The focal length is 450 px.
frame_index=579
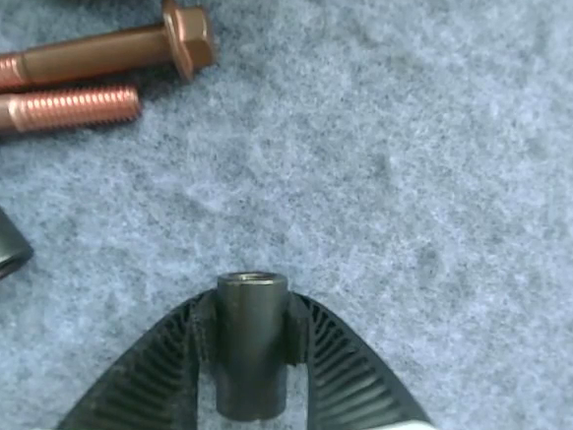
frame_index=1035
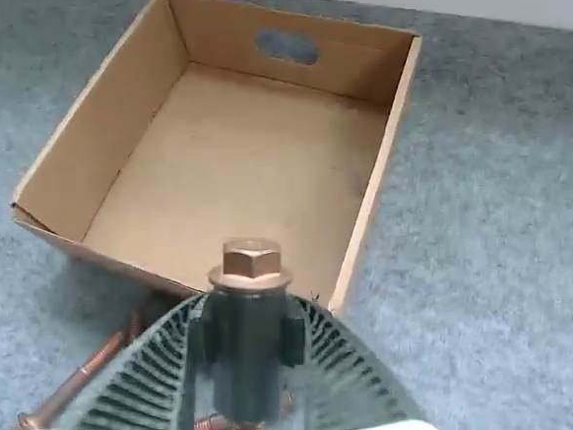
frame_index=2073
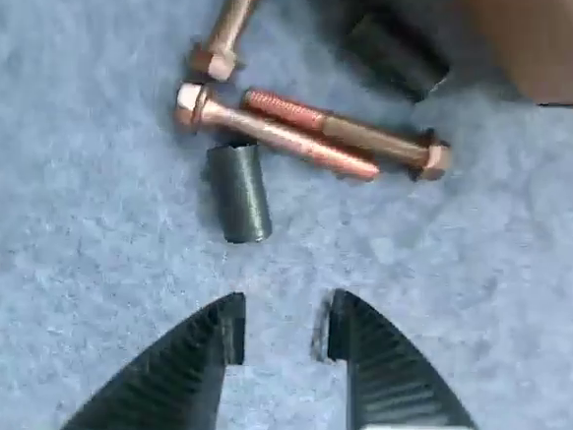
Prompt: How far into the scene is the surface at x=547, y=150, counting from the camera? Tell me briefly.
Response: Depth: 18.2 cm.

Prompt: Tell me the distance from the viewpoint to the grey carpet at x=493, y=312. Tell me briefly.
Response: Approximately 19.8 cm.

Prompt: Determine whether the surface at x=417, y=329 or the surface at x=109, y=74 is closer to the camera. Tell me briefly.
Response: The surface at x=109, y=74 is closest.

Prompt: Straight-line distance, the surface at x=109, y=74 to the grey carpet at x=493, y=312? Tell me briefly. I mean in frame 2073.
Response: Around 18.6 cm, point to point.

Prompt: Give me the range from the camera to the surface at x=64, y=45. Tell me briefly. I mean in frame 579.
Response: The surface at x=64, y=45 sits about 11.3 cm away.

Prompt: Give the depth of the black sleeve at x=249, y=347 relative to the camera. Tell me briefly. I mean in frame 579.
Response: It's roughly 10.6 cm from the lens.

